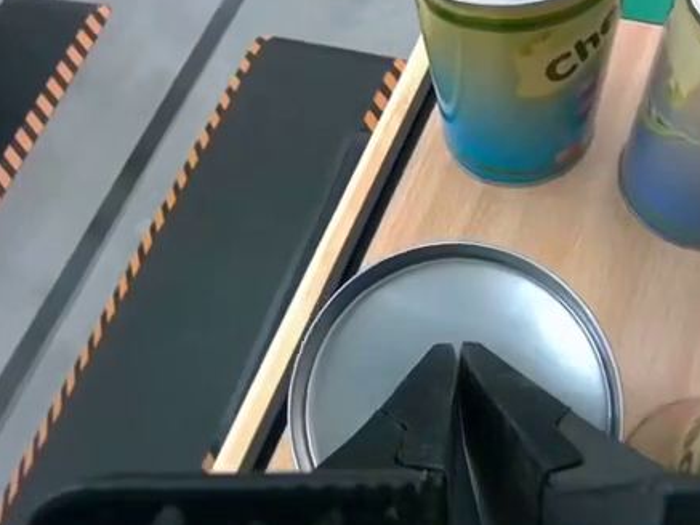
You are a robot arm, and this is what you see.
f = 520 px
How far does the camera sit from point (333, 386)? Report lengths in centimetres. Round it. Spell it out.
Answer:
Twelve centimetres
How far away from the viewer does point (678, 356) sit? Report lengths in centimetres. Round it. Spell it out.
Answer:
Seventeen centimetres
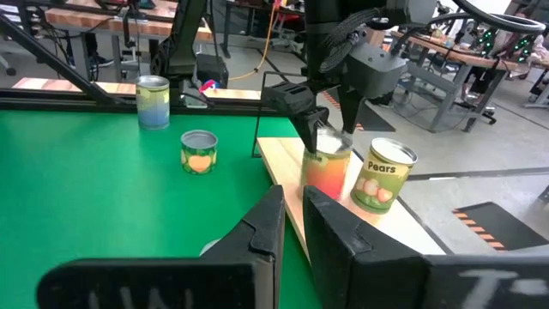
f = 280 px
How far does the camera sit from point (514, 57)? Report lengths in centimetres. Round it. Spell it out.
Answer:
Two hundred eighty-eight centimetres
How far away from the viewer does point (163, 149) sit? Report lengths in centimetres. Round it. Spell it out.
Answer:
Fifty-six centimetres
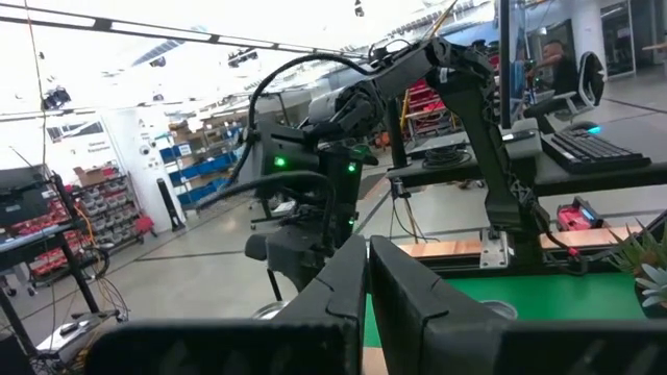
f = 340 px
How far does the camera sit from point (6, 109)? Report lengths in centimetres. Round it. Spell it out.
Answer:
Three hundred ninety-five centimetres
How far away from the viewer does point (404, 197) sit? Report lengths in centimetres. Round it. Spell it out.
Answer:
One hundred eighteen centimetres
